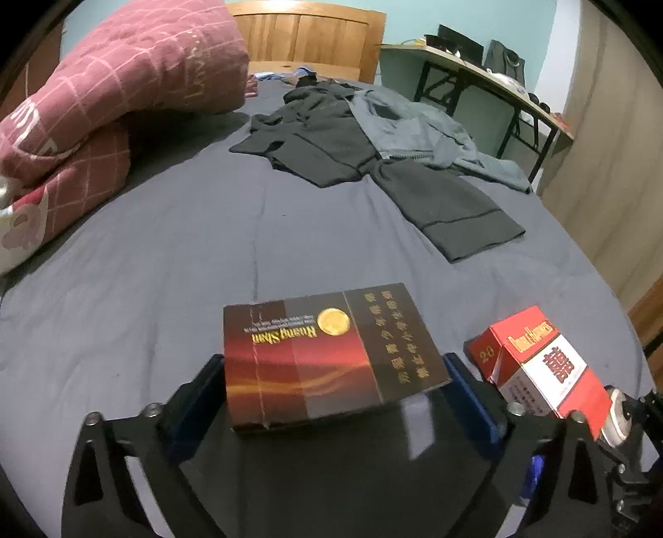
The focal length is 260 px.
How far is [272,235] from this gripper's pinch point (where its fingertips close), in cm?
7.0

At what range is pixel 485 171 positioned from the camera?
25.3 centimetres

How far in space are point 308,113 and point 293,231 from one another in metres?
0.16

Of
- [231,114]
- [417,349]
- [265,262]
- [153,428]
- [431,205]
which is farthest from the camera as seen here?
[231,114]

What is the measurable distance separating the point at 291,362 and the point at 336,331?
2.2cm

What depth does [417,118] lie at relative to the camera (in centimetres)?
22.3

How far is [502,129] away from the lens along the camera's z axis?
129.6 centimetres

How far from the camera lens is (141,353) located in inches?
3.16

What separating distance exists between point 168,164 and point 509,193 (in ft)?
1.20

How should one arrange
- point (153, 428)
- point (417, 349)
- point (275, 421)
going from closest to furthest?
1. point (153, 428)
2. point (275, 421)
3. point (417, 349)

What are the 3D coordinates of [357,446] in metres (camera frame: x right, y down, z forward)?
(0.008, 0.059, 0.081)

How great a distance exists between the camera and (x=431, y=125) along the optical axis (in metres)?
0.23

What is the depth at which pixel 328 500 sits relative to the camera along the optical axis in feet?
0.20

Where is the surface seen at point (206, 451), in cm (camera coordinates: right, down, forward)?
(-4.8, 6.2, 7.2)

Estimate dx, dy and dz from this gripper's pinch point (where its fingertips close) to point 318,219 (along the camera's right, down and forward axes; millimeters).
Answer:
(-10, -73, 17)

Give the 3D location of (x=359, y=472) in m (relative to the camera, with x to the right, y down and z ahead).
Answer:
(0.008, 0.064, 0.070)

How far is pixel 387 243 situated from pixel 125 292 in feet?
0.47

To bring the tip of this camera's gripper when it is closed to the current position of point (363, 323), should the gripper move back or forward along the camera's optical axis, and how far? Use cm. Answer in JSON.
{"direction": "back", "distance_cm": 2.6}

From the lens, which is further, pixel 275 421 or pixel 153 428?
pixel 275 421

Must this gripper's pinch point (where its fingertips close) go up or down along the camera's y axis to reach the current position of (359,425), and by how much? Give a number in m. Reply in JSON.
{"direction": "down", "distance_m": 0.018}

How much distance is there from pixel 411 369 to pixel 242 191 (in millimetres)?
151

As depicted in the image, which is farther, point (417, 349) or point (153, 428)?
point (417, 349)

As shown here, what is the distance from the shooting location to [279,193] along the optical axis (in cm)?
16.2

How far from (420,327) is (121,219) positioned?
0.20 meters

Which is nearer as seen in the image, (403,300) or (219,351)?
(219,351)

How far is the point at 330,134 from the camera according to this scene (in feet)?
0.64

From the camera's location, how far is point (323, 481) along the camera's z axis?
0.07m
